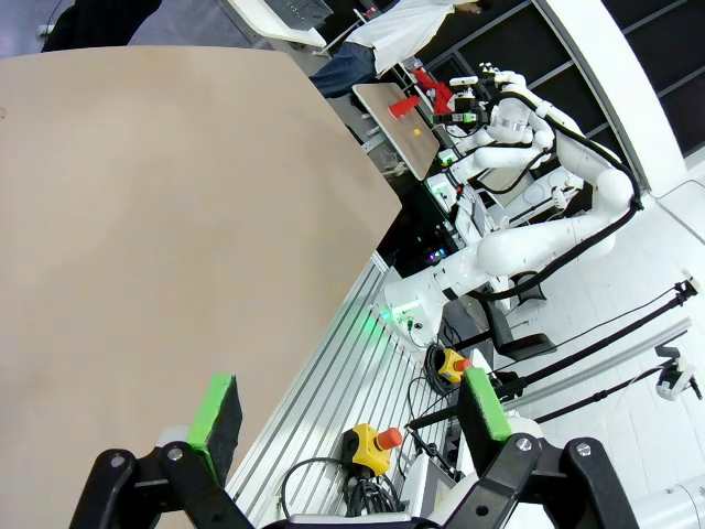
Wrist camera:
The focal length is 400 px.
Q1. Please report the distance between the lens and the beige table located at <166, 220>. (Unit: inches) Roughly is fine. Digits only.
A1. 18

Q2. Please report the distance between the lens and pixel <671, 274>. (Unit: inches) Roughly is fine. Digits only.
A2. 110

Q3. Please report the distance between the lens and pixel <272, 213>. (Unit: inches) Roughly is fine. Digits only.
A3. 25

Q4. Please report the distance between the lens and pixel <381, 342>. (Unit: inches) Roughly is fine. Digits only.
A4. 39

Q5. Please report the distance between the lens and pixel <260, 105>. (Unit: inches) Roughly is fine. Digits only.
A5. 31

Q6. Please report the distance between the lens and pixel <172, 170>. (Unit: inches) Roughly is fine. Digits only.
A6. 20

